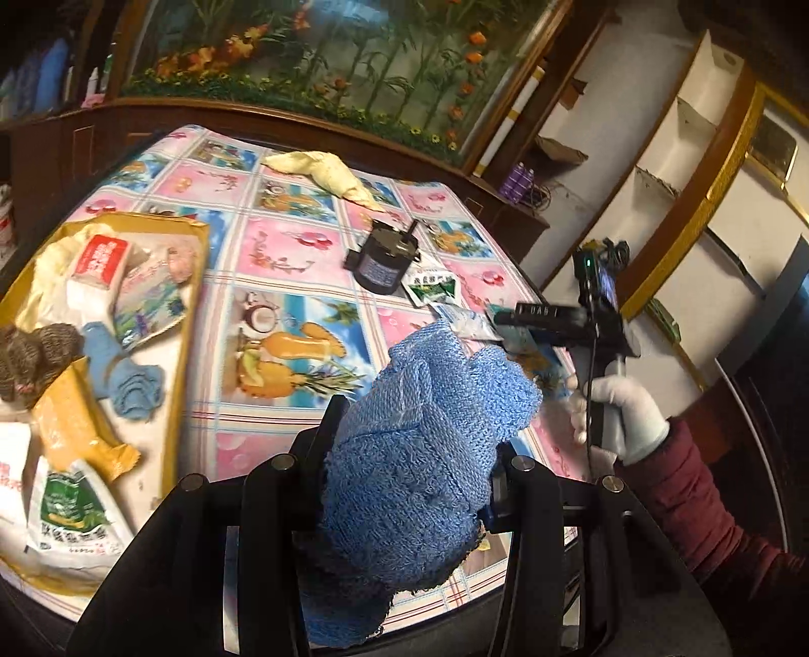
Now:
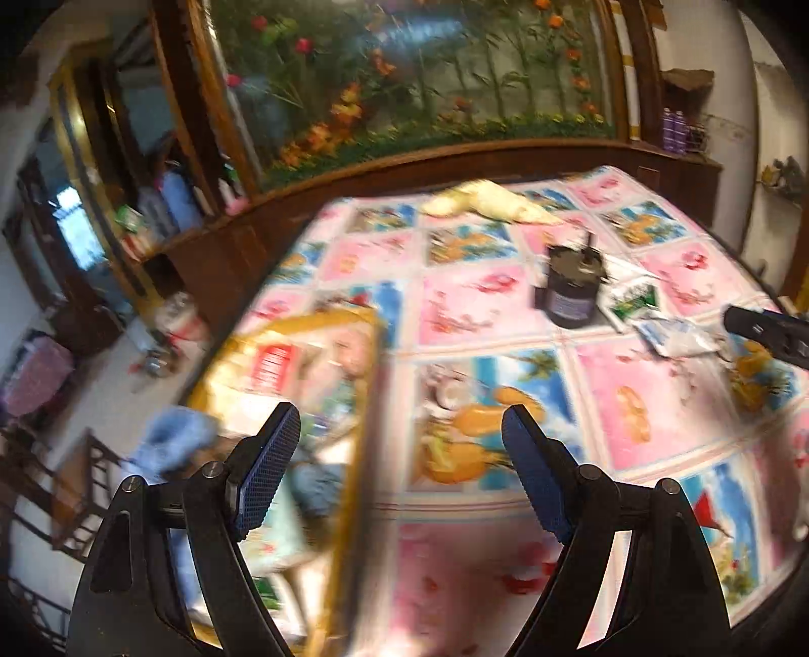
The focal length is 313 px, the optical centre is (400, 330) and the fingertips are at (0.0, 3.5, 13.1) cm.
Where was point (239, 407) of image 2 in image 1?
[61, 292]
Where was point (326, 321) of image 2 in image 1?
[159, 228]
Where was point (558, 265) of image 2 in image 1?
[378, 235]
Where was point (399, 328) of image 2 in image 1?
[221, 253]
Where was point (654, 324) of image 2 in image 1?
[448, 307]
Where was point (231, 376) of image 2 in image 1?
[59, 259]
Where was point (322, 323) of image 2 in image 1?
[156, 228]
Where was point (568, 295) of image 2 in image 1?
[381, 262]
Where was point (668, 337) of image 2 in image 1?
[459, 319]
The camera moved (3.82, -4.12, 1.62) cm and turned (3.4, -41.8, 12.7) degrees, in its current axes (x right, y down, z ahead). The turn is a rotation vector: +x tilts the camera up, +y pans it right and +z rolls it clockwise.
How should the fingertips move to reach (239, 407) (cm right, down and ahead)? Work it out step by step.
Match in image 1: (61, 292)
Lens distortion: too large to triangulate
Depth ≈ 24.4 cm
Right of the camera ≈ -14.2 cm
Down from the camera ≈ 6.8 cm
From the fingertips = (right, down, depth) − fingertips = (-14.2, 6.8, 24.4) − (0.0, 3.5, 13.1) = (-14.2, 3.3, 11.3) cm
Between the fingers? no
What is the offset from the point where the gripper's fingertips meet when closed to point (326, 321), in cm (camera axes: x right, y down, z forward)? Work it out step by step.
Match in image 1: (159, 228)
Lens distortion: too large to triangulate
Depth ≈ 30.7 cm
Right of the camera = (x − centre x) × depth ÷ focal length = (326 − 400) × 30.7 ÷ 313 = -7.3 cm
Down from the camera = (y − centre y) × depth ÷ focal length = (321 − 330) × 30.7 ÷ 313 = -0.9 cm
From the fingertips = (right, down, depth) − fingertips = (-7.3, -0.9, 30.7) − (0.0, 3.5, 13.1) = (-7.3, -4.4, 17.6) cm
Between the fingers? no
